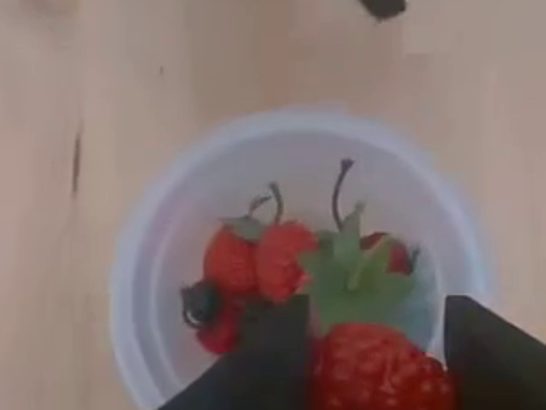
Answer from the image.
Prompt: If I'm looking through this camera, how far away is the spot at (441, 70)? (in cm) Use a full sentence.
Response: The depth of the spot at (441, 70) is 26.4 centimeters.

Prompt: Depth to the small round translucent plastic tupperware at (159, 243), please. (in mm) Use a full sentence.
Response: The range from the camera to the small round translucent plastic tupperware at (159, 243) is 181 millimeters.

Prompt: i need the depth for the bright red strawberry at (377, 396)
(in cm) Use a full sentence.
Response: The range from the camera to the bright red strawberry at (377, 396) is 8.9 centimeters.

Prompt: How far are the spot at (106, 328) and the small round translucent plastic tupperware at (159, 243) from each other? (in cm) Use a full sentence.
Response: In the real scene, the spot at (106, 328) and the small round translucent plastic tupperware at (159, 243) are separated by 7.4 centimeters, point to point.

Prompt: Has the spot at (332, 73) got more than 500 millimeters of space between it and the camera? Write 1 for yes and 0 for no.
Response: 0

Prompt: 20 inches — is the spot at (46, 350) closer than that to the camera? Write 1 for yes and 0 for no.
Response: 1

